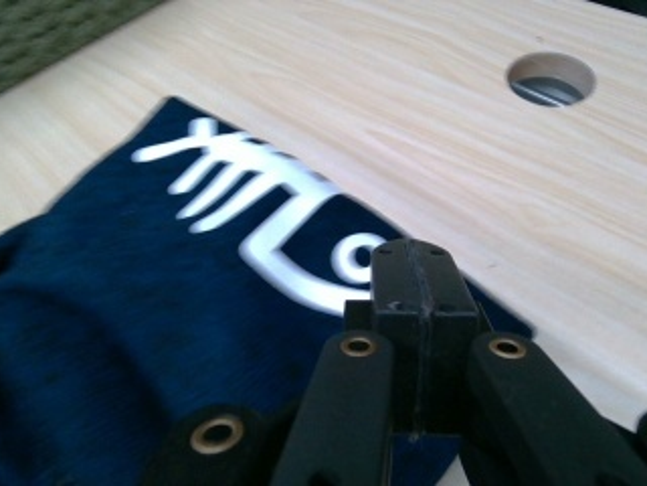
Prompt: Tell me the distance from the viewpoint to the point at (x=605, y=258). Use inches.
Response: 7.2 inches, roughly.

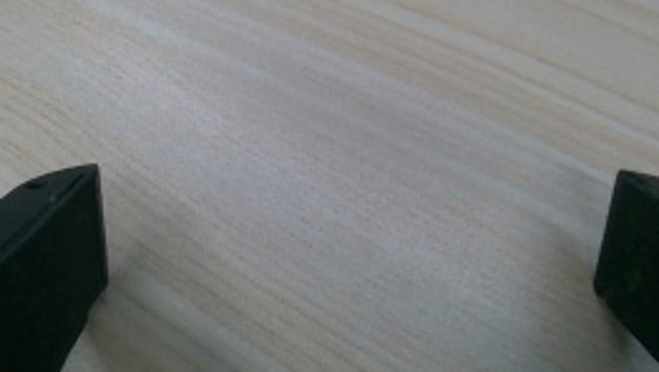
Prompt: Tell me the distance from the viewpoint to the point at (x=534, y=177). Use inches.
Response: 4.5 inches, roughly.

